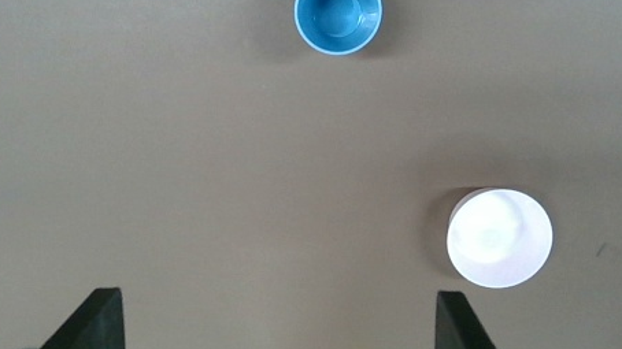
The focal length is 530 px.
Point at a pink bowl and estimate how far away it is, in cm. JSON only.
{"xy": [500, 237], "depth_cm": 63.3}
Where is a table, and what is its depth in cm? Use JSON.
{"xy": [277, 348], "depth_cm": 67.4}
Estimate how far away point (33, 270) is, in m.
0.667
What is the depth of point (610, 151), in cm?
61.5
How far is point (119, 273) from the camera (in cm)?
66.4
